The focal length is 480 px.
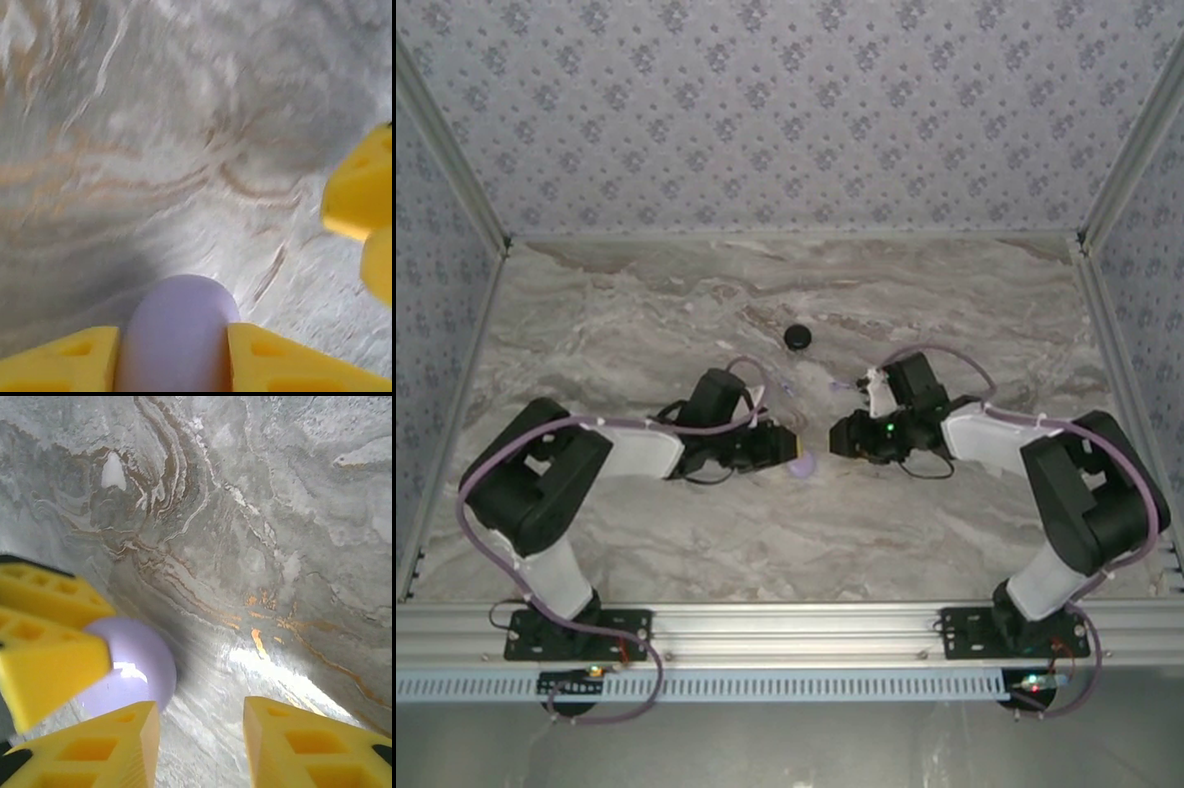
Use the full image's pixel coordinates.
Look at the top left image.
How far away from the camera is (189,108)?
0.130 meters

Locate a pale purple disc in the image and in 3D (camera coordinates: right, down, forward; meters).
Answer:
[174, 369], at (-0.004, 0.027, 0.078)

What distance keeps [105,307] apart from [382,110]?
0.625ft

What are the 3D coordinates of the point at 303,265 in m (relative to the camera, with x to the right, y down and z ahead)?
(0.042, 0.027, 0.196)

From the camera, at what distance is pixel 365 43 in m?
0.222

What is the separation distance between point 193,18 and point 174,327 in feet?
0.269

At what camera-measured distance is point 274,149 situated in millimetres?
168

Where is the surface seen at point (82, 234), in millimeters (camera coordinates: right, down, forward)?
(-25, 9, 106)

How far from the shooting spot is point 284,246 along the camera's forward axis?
0.595 feet

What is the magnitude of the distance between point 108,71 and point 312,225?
12.0cm

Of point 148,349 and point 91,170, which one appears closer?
point 148,349

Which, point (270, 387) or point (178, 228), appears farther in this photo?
point (178, 228)

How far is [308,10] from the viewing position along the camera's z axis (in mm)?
177

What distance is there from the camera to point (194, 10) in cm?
12.7

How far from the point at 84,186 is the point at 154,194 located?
2.3 cm

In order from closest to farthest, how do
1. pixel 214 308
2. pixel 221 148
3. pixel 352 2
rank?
pixel 214 308
pixel 221 148
pixel 352 2

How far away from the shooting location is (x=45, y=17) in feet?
0.301

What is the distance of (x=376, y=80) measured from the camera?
0.239m
